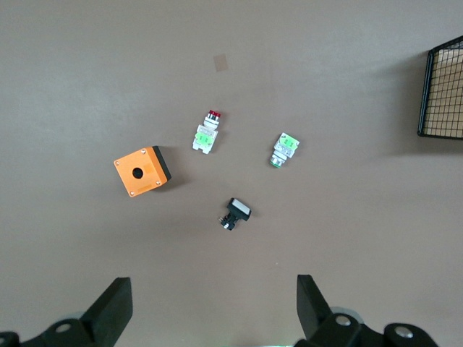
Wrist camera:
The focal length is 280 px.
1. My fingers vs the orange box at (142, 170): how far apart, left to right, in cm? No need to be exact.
Probably 17 cm left.
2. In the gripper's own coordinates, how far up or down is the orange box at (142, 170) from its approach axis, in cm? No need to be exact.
Shift 4 cm up.
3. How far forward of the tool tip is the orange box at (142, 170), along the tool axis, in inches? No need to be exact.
That'd be 15 in.
